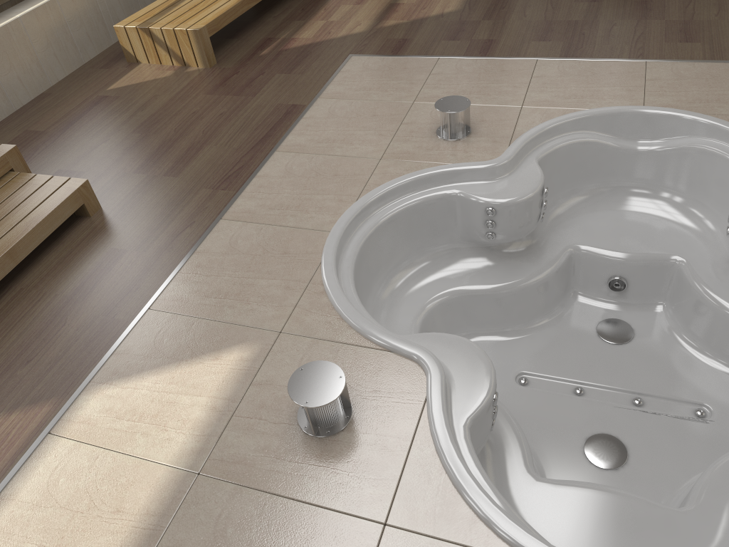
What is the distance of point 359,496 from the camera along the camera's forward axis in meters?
1.50

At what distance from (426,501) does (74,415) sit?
103 cm

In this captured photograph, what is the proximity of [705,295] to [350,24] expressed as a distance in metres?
2.54

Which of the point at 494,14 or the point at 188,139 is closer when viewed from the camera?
the point at 188,139

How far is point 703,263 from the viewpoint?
248cm

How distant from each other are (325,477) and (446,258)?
1.30 m

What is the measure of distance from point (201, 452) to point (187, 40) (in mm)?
2636

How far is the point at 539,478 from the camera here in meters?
1.90

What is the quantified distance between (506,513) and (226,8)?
128 inches

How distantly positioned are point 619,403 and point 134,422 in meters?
1.70

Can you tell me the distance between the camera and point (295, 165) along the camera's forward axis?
2669 mm

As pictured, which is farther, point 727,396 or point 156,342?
point 727,396

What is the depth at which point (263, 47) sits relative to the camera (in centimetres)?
372

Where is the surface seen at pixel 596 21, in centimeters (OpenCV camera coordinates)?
(125, -136, 340)

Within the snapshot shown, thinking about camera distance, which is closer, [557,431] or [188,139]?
[557,431]

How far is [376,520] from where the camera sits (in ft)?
4.76

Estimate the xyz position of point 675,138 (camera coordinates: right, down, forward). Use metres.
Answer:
(1.29, -0.56, 2.62)

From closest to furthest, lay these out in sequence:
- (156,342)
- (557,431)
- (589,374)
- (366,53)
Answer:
(156,342) → (557,431) → (589,374) → (366,53)

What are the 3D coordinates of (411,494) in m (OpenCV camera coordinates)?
(0.11, 0.52, 1.49)

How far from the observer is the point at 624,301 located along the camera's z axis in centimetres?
268

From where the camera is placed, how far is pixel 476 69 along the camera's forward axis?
3.14 m

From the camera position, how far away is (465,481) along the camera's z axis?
147cm

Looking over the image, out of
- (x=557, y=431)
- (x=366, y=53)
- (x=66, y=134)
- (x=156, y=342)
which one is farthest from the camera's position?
(x=366, y=53)
